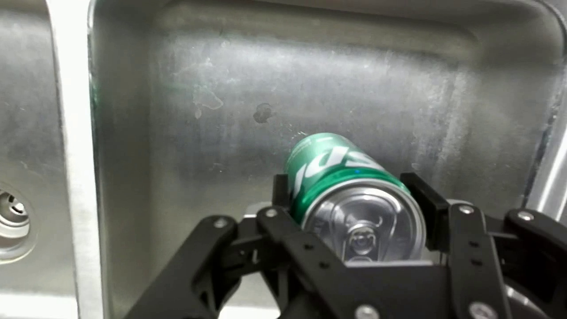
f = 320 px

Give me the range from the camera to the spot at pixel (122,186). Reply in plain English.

It's roughly 29.3 centimetres from the lens.

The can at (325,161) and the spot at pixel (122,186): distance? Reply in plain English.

My estimate is 21.4 centimetres.

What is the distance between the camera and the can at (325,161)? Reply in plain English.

It's roughly 16.2 centimetres from the lens.

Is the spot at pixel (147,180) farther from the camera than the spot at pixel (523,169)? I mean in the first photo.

Yes

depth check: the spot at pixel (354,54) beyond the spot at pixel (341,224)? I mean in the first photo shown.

Yes

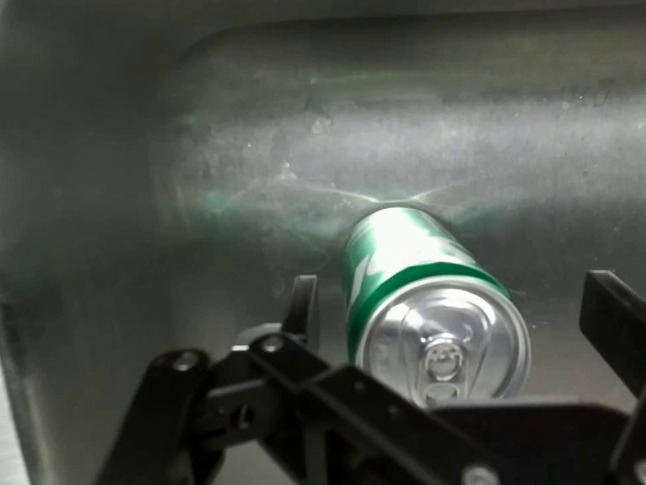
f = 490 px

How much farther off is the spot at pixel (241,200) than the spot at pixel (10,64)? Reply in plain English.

Approximately 12.1 centimetres.

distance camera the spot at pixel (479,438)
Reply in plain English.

Close to 8.7 centimetres.

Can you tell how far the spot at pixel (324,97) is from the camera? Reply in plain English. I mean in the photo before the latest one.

It's about 36.7 centimetres away.

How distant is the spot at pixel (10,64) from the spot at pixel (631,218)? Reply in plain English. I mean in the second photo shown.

My estimate is 25.9 centimetres.

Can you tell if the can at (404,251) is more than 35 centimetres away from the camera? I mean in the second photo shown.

No

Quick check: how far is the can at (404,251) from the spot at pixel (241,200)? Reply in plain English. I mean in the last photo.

Just about 9.9 centimetres.

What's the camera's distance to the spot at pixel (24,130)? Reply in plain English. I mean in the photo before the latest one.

Roughly 36.3 centimetres.

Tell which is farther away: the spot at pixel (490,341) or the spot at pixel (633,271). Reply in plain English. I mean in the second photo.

The spot at pixel (633,271), by depth.

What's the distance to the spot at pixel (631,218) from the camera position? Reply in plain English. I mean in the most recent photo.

24.0 centimetres or so.

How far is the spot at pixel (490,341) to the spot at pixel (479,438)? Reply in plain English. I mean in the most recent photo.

roughly 6.8 centimetres

